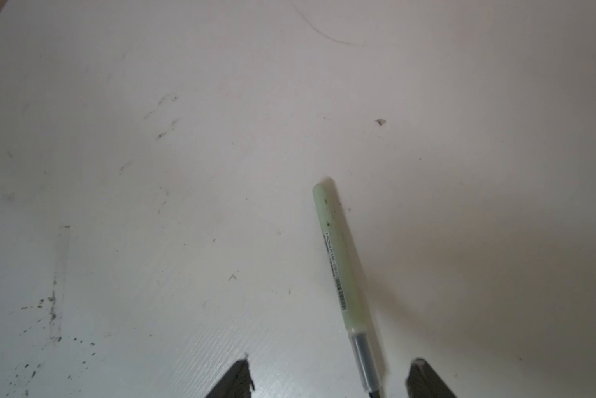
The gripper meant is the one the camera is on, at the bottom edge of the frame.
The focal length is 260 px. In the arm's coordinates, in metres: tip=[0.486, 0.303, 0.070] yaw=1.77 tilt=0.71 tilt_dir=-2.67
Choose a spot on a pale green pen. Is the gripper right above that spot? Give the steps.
Pale green pen: pixel (354, 316)
Spot straight below the gripper: (349, 345)
Offset right in the picture ≈ 0.004 m
Offset up in the picture ≈ 0.015 m
Picture right, in the arm's axes = (cos(yaw), sin(yaw)) = (cos(1.77), sin(1.77)) = (-0.198, 0.980)
Picture up, in the arm's axes = (-sin(yaw), cos(yaw)) = (-0.980, -0.198)
Move = offset right × picture right + offset up × picture up = 0.004 × (-0.198, 0.980) + 0.015 × (-0.980, -0.198) = (-0.015, 0.001) m
Goal = tip + move = (0.486, 0.303) + (-0.015, 0.001) = (0.471, 0.304) m
Length of the move = √((-0.015)² + 0.001²) = 0.015 m
Lined up (within 0.02 m)? 0.015 < 0.02, so yes
